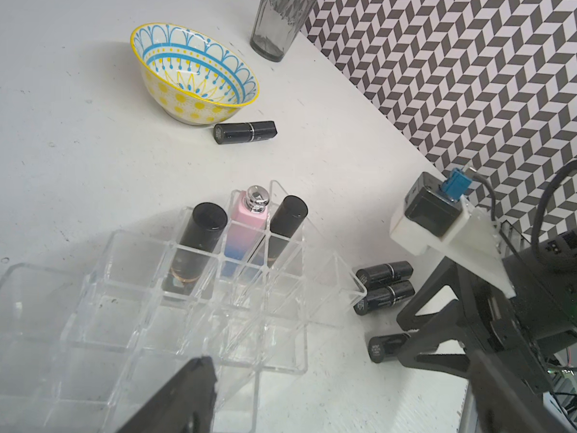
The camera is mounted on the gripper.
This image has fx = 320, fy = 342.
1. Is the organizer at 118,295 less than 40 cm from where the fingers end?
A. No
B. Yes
B. Yes
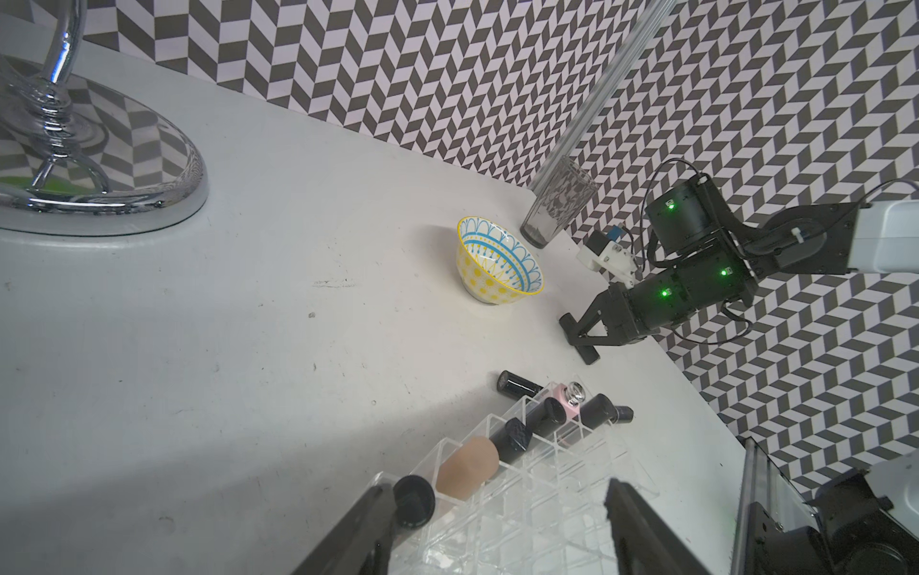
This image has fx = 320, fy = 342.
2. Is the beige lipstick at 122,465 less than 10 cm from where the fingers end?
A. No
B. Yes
A. No
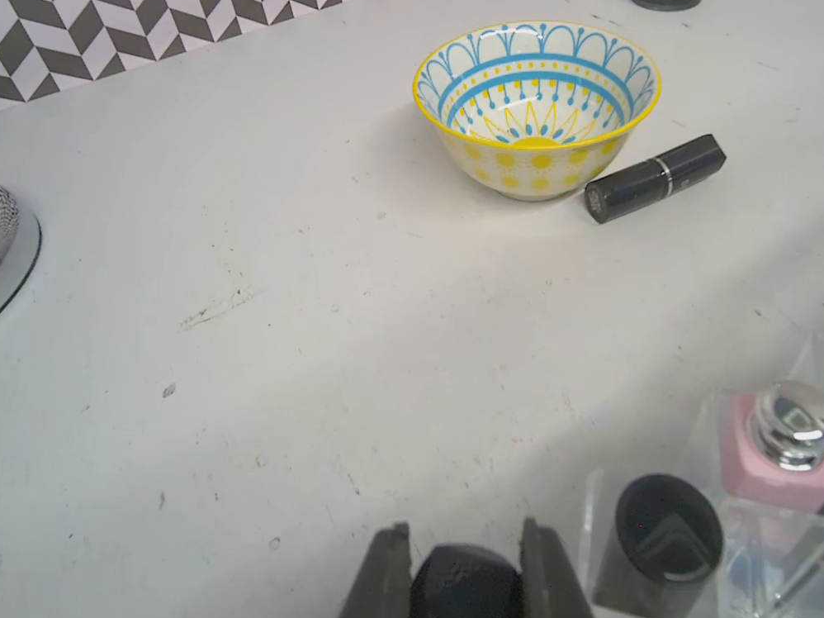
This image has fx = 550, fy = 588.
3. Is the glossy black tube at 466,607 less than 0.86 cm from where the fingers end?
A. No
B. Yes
A. No
